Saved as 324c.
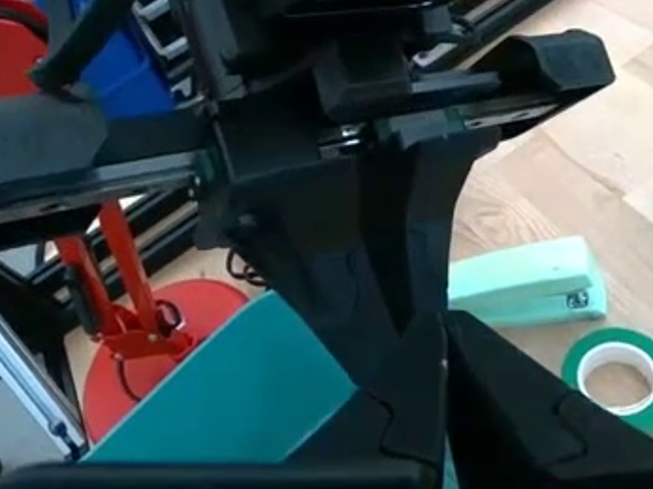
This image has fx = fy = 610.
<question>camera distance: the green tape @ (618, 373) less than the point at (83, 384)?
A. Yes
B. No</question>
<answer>A</answer>
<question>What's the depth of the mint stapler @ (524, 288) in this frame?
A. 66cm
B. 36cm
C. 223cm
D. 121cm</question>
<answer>B</answer>
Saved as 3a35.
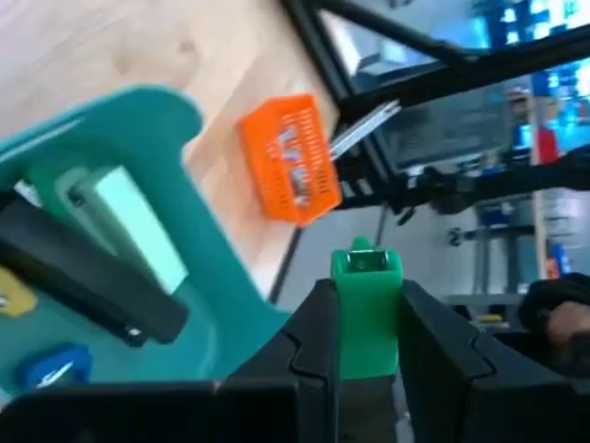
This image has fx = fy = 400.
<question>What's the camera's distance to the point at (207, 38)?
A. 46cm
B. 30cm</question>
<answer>A</answer>
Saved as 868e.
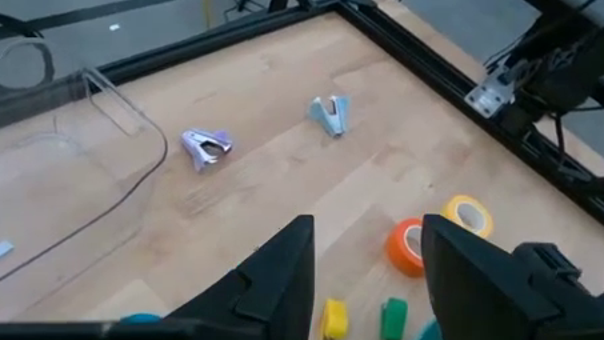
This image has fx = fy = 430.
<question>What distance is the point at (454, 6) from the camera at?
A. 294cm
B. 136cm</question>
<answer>A</answer>
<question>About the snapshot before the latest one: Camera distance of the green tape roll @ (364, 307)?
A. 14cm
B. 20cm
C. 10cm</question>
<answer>C</answer>
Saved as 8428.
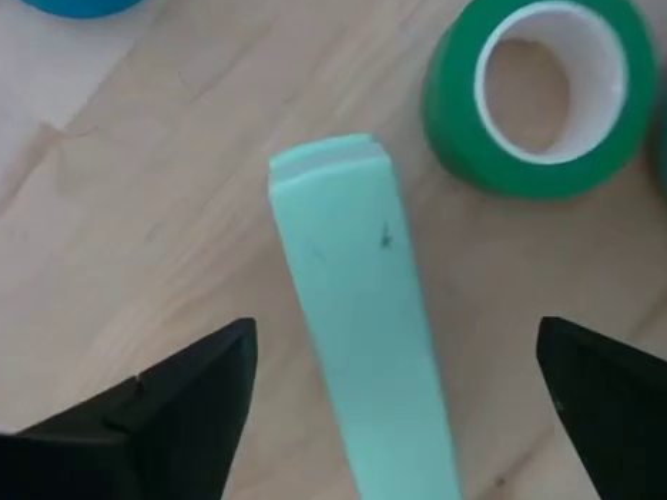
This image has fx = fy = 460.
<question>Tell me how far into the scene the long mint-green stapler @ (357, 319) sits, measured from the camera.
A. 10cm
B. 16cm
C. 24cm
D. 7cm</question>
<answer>A</answer>
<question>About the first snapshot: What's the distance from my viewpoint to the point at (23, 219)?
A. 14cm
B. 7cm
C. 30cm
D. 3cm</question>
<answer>A</answer>
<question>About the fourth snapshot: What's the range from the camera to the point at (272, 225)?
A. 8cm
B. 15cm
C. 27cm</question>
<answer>B</answer>
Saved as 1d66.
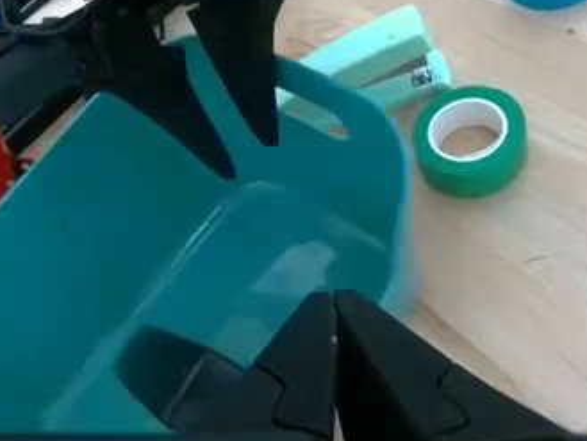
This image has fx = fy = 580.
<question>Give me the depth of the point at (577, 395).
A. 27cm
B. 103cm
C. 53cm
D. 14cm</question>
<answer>A</answer>
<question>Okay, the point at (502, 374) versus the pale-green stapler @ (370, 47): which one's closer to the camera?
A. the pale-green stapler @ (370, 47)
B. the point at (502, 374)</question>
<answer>B</answer>
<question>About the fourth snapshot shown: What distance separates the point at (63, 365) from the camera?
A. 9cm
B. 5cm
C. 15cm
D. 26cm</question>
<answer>C</answer>
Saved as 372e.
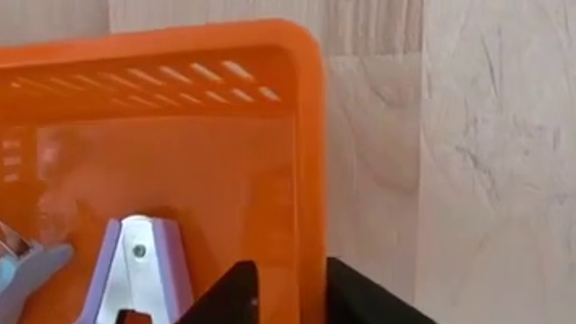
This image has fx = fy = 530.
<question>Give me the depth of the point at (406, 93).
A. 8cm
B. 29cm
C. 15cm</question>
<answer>C</answer>
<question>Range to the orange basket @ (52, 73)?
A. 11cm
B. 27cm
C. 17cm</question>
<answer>A</answer>
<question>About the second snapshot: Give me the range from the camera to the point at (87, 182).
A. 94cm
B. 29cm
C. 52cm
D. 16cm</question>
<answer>B</answer>
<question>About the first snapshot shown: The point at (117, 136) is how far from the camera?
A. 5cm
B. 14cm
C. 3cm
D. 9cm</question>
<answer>B</answer>
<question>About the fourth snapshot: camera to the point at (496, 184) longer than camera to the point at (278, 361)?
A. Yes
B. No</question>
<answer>B</answer>
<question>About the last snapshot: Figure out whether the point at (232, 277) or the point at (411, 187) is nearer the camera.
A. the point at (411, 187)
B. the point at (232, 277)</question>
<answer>B</answer>
